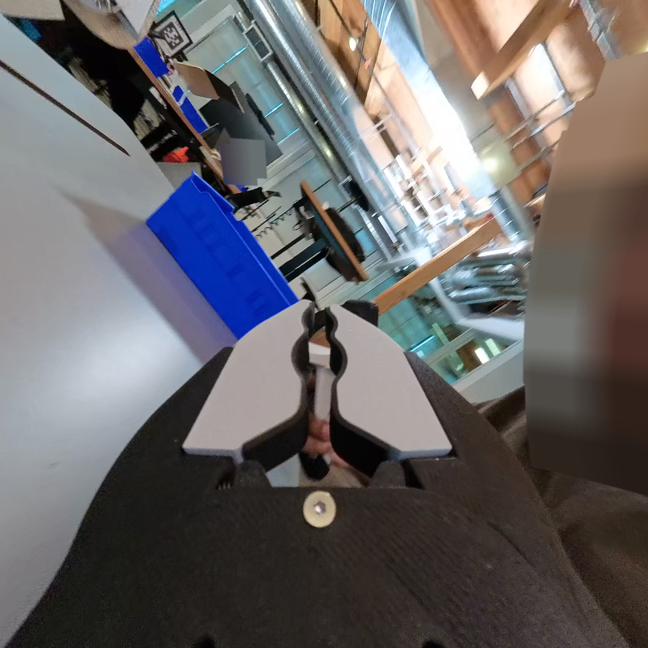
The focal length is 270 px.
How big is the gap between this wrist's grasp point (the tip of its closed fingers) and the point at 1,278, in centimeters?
19.5

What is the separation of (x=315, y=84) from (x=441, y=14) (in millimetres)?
2794

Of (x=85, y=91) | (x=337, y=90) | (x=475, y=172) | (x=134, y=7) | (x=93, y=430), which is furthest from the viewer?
(x=337, y=90)

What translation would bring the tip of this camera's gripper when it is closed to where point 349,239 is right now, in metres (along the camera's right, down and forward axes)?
(0.171, -0.556, 1.667)

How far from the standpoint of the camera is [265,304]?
0.419 m

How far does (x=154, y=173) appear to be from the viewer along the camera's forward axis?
1.965 ft

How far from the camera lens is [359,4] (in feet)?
11.820

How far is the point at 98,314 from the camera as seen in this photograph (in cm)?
21.4

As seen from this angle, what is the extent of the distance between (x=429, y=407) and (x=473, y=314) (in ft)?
16.500

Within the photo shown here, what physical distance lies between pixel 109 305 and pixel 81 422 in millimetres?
113

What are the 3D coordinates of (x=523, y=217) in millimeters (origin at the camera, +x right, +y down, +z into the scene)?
(1828, -977, 2486)

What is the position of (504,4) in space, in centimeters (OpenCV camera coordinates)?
(149.0, -264.3, 224.9)

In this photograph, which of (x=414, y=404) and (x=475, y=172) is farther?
(x=475, y=172)

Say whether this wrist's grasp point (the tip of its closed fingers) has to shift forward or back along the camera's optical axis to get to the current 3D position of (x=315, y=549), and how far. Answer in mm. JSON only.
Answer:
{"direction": "back", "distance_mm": 100}

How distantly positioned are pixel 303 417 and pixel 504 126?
384.8cm

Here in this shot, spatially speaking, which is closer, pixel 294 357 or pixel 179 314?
pixel 294 357

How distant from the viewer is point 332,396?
0.078 meters

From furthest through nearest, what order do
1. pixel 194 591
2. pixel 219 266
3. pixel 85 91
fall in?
1. pixel 85 91
2. pixel 219 266
3. pixel 194 591

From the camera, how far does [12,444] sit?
0.123 m

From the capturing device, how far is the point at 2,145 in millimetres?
234

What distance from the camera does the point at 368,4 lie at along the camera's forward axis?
2.305 m

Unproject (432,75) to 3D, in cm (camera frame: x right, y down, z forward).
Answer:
(88.0, -202.4, 221.1)

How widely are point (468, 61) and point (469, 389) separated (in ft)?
11.002

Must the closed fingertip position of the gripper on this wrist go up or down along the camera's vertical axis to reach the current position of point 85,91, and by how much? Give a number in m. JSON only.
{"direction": "up", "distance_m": 0.435}

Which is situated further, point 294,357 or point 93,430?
point 93,430

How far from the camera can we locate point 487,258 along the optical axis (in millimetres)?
2803

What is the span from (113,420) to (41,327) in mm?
72
